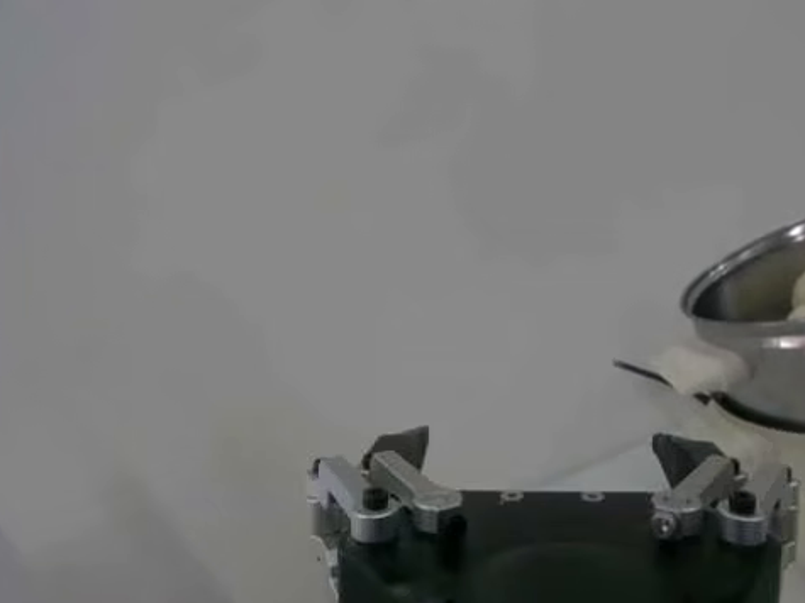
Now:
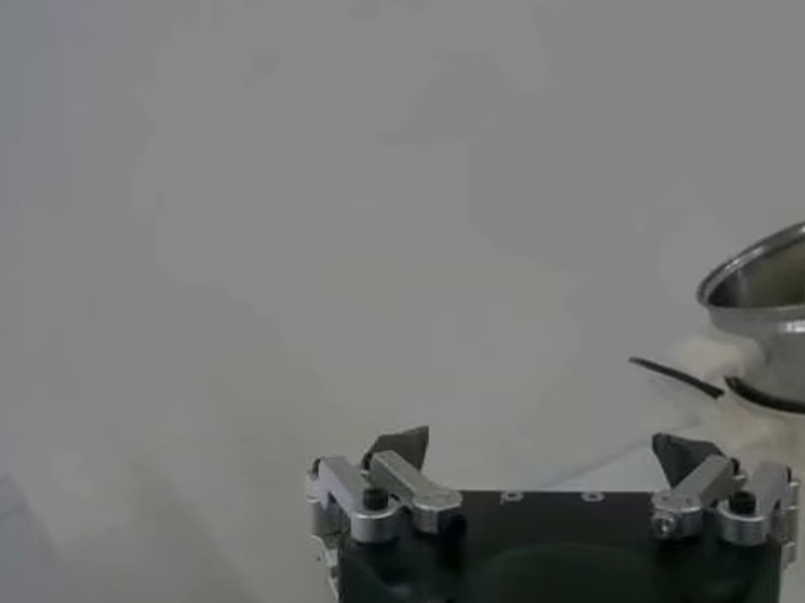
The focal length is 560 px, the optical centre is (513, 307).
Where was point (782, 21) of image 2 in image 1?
[770, 14]
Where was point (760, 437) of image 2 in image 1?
[743, 452]
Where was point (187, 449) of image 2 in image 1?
[159, 459]
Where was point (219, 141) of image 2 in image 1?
[186, 140]
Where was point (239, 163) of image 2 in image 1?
[208, 163]
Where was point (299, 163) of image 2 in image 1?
[271, 162]
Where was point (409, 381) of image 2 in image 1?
[388, 387]
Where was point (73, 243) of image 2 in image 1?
[33, 247]
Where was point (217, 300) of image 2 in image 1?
[188, 305]
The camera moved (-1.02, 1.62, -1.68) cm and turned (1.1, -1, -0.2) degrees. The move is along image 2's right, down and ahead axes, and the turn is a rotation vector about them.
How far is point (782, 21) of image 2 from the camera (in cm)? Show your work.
In image 1: (770, 14)
Lens distortion: small
Corrected for the turn = (770, 14) rotated by (-1.1, 1, 0.2) degrees = (780, 26)
Disparity in y = 26 - 21 = 5 px, too small to triangulate
Depth by eye: about 65.5 cm
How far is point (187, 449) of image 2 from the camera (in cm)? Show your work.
In image 1: (159, 459)
Lens distortion: small
Corrected for the turn = (159, 459) rotated by (-1.1, 1, 0.2) degrees = (170, 468)
Disparity in y = 468 - 449 = 19 px
Pixels from centre = 468 - 307 = 161 px
Depth = (focal length * move down - pixels from centre * move ahead) / disparity = (560 * 1.62 - 161 * (-1.68)) / 19 = (907.2 - (-270.48)) / 19 = 1177.68 / 19 = 62.0 cm
